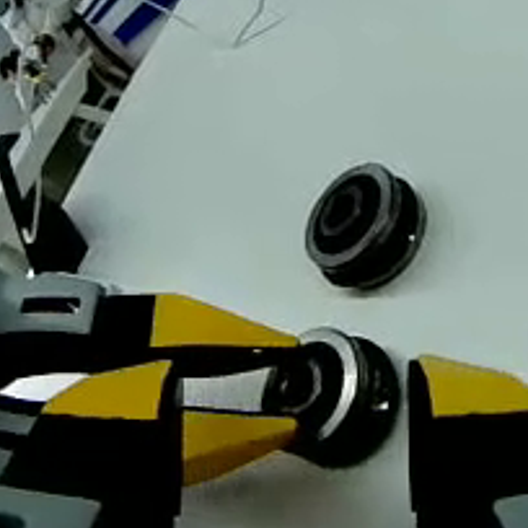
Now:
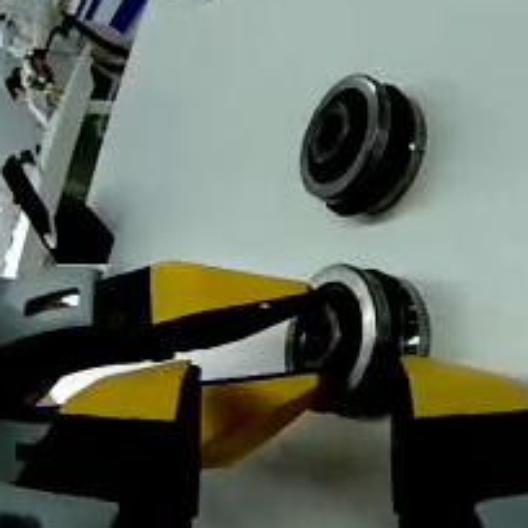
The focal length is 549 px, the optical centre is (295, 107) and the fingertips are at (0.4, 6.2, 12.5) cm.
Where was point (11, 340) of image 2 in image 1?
[3, 331]
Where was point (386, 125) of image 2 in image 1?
[394, 216]
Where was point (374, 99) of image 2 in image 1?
[387, 190]
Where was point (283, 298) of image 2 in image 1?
[274, 348]
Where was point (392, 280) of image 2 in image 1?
[375, 350]
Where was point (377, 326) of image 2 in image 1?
[357, 387]
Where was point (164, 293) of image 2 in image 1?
[164, 321]
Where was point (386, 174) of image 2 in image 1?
[384, 258]
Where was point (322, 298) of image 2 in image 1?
[308, 354]
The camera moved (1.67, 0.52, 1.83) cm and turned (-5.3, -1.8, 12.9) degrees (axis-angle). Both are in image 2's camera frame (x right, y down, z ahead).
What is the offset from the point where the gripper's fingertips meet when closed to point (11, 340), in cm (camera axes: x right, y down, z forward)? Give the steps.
Match in image 1: (3, 331)
Lens distortion: too large to triangulate
Estimated depth ≈ 15.6 cm
Right of the camera ≈ -9.6 cm
Down from the camera ≈ 7.9 cm
Offset = (right, down, depth) − fingertips = (-9.6, 7.9, 15.6) − (0.4, 6.2, 12.5) = (-10.0, 1.7, 3.1) cm
Between the fingers? no
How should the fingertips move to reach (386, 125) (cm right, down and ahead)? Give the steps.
Match in image 1: (394, 216)
Lens distortion: small
Without the rotation = (394, 216) rotated by (5.3, 1.8, -12.9) degrees = (427, 138)
Parallax in x = 427 − 386 = 41 px
Pixels from centre = 427 − 295 = 132 px
Depth = (focal length × move right − pixels from centre × move ahead) / parallax = (549 × 1.67 − 132 × 1.83) / 41 = (916.83 − 241.56) / 41 = 675.27 / 41 = 16.5 cm
Right of the camera = (x − centre x) × depth / focal length = (386 − 295) × 16.5 / 549 = 2.7 cm
Down from the camera = (y − centre y) × depth / focal length = (125 − 107) × 16.5 / 549 = 0.5 cm
Offset = (right, down, depth) − fingertips = (2.7, 0.5, 16.5) − (0.4, 6.2, 12.5) = (2.3, -5.7, 4.0) cm
Between the fingers? no
